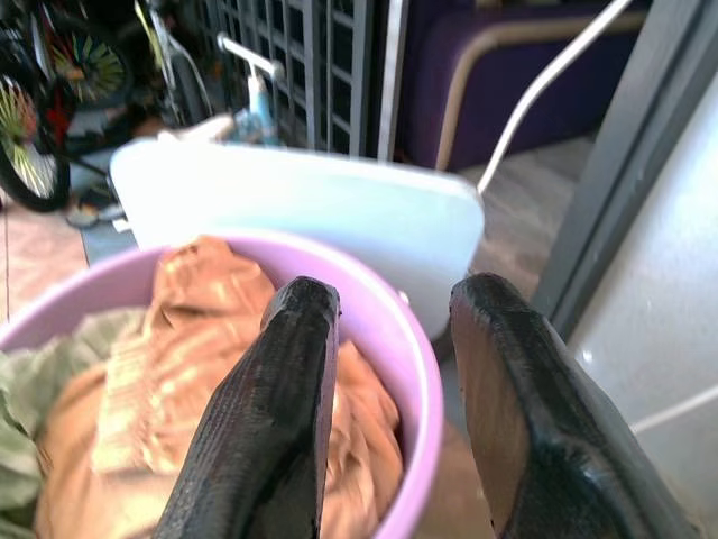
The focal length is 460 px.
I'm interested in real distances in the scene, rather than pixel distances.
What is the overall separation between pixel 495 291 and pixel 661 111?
60.9 cm

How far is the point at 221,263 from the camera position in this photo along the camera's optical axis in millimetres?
384

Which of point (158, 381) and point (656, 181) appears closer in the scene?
point (158, 381)

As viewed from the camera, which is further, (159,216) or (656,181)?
(656,181)

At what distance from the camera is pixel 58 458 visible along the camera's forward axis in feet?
0.969

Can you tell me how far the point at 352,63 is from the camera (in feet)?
4.033

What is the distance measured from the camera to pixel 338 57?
4.092ft

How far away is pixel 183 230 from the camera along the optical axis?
0.484 metres

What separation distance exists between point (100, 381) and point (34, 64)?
1508 millimetres

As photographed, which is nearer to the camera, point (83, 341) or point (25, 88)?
point (83, 341)

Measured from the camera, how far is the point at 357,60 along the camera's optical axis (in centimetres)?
119.9

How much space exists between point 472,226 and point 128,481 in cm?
34.2

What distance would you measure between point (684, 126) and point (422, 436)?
1.749 ft

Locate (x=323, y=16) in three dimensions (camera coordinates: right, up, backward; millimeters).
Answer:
(-90, 650, -1195)

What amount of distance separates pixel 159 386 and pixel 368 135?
1.150 metres

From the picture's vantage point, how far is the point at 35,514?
285 mm

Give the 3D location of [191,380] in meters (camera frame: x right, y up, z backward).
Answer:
(-0.112, -0.079, -0.306)

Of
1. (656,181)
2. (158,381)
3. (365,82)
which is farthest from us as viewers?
(365,82)

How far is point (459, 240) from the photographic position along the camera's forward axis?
447mm

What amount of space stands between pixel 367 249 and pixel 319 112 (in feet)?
3.258

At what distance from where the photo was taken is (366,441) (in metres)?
0.308

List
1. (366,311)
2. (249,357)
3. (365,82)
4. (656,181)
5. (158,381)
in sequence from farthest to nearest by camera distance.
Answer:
1. (365,82)
2. (656,181)
3. (366,311)
4. (158,381)
5. (249,357)

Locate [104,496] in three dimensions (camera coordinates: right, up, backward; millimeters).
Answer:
(-151, -139, -270)
